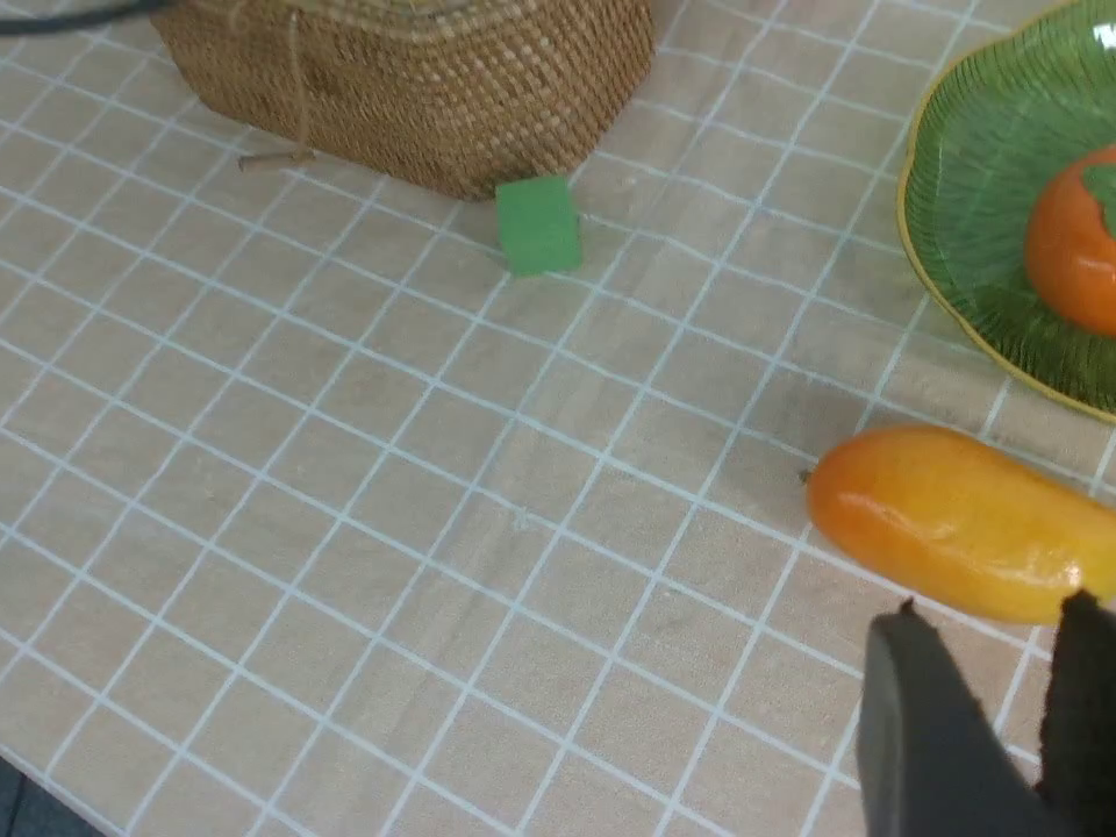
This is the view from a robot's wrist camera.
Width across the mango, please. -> 6.2 centimeters
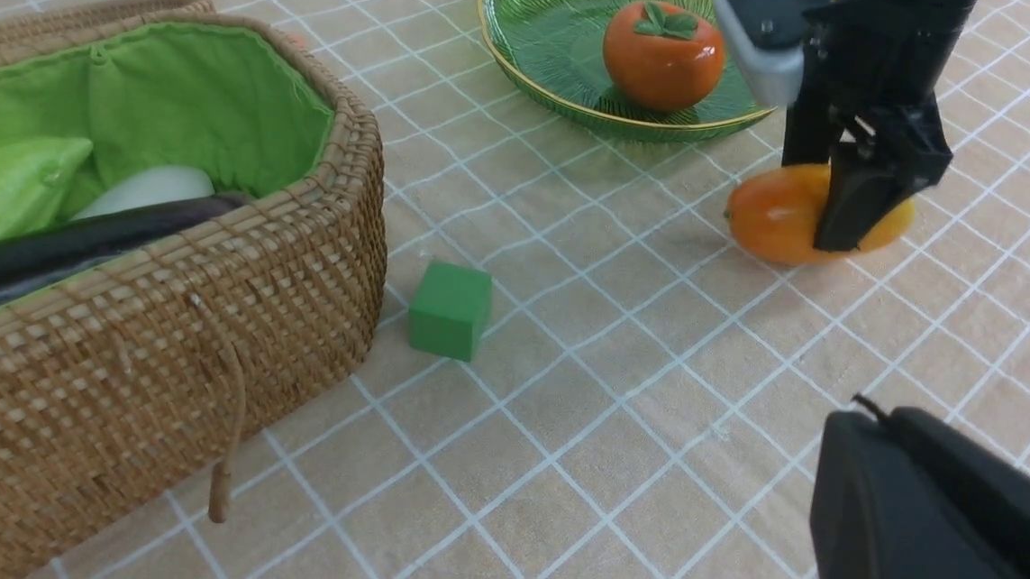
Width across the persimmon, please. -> 8.9 centimeters
